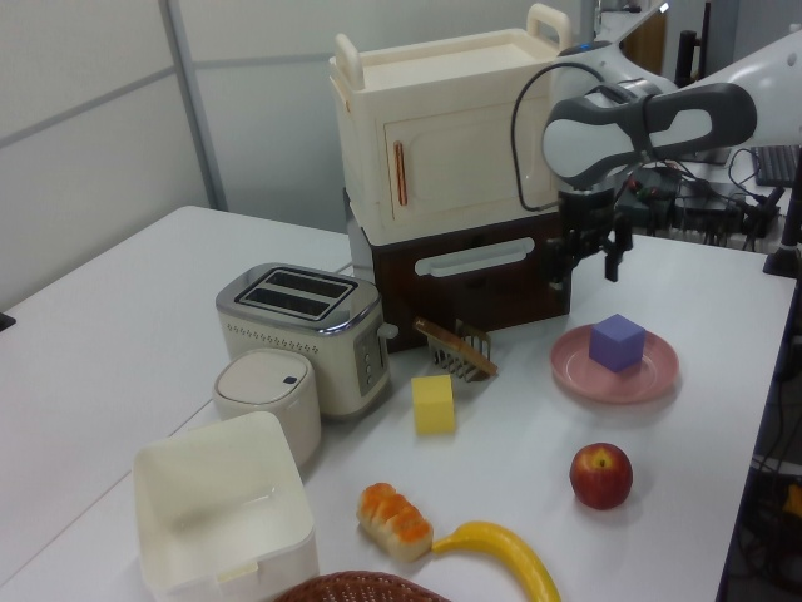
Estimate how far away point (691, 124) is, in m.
0.734
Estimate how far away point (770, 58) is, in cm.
69.1
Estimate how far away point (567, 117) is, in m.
0.841
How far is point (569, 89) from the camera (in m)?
0.933
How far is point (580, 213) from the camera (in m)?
1.014
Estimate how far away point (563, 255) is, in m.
1.076
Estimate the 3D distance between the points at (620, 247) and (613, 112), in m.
0.342
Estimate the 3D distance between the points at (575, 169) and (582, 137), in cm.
4.0
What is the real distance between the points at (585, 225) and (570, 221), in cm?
2.1
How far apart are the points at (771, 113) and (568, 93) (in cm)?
28.9
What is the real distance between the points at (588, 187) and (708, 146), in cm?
26.0
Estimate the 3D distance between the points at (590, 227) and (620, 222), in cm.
8.5
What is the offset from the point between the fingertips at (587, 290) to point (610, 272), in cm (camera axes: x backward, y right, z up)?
-0.8, 3.7, 2.6
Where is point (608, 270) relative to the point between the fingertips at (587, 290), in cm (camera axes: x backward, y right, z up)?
-1.1, 3.4, 3.0
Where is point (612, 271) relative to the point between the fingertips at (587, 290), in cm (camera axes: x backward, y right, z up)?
-0.4, 3.8, 2.8
